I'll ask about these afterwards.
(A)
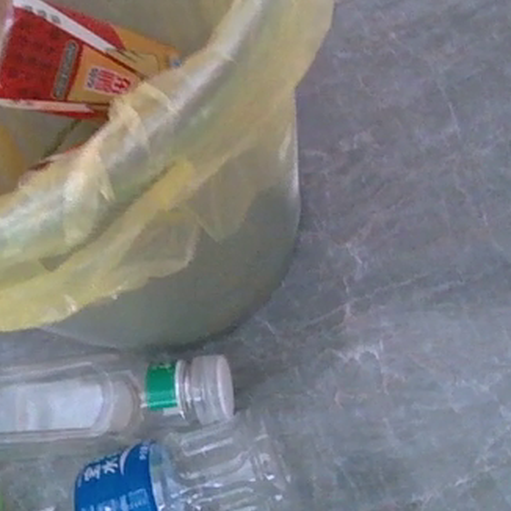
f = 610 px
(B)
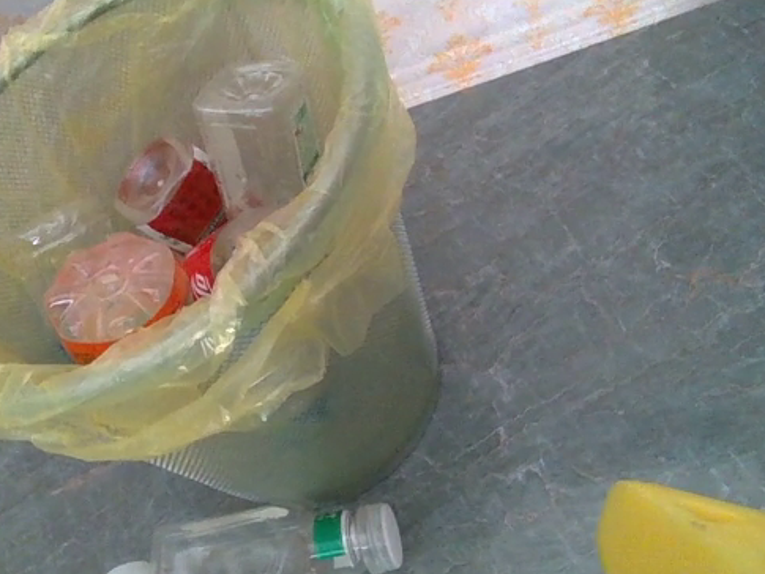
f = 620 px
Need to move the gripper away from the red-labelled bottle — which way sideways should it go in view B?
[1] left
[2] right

[2]

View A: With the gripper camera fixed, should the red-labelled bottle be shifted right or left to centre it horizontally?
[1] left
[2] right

[2]

